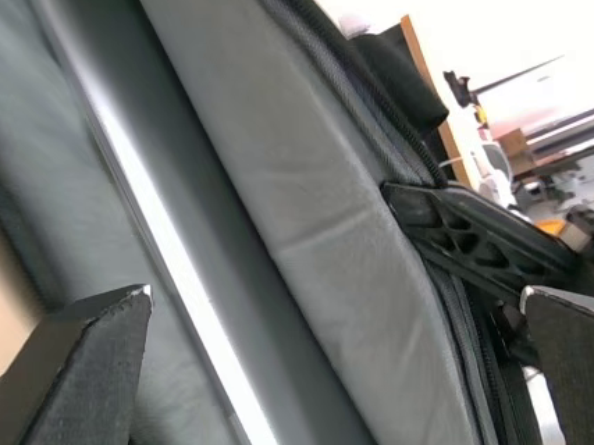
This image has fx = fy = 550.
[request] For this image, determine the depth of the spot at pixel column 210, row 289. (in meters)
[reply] I'd estimate 0.220 m.
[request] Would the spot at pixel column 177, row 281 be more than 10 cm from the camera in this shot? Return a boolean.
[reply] true
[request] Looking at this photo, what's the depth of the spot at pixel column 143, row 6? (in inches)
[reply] Its depth is about 9.3 in.
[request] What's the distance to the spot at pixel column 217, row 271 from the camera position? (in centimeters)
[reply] About 22.7 cm.
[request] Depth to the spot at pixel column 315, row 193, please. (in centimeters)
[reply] Depth: 22.5 cm.
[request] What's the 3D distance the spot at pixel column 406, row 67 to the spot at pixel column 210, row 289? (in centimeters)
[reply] roughly 11.9 cm
